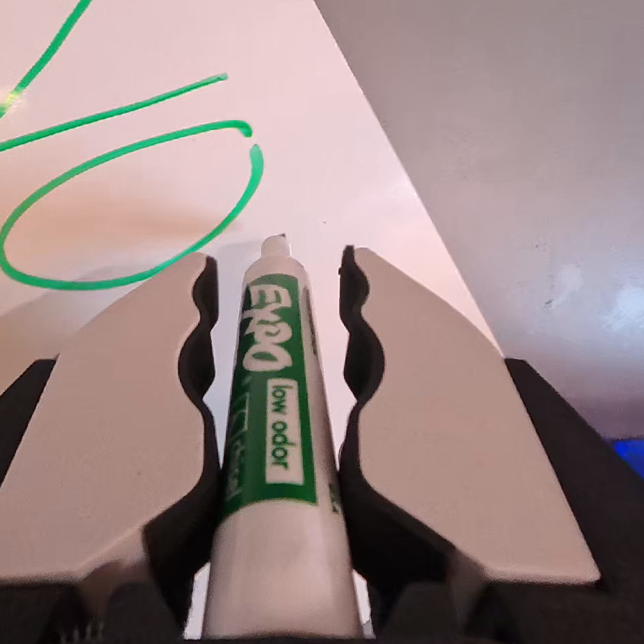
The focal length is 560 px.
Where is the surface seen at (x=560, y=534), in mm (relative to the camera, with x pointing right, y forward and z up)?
(28, 70, -25)

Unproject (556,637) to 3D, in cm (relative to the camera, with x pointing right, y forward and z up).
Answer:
(2.3, 6.0, -3.2)

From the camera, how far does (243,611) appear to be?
6.2cm

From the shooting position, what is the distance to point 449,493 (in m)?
0.07

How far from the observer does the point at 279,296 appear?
116 mm

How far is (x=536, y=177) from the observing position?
194mm

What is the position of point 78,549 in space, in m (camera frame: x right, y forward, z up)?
(-0.028, 0.064, -0.026)

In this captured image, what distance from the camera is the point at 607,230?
0.20m

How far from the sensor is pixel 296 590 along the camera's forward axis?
63 millimetres

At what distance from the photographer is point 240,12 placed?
16.0 cm

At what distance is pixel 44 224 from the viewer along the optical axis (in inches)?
6.10

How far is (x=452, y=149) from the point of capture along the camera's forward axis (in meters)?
0.18
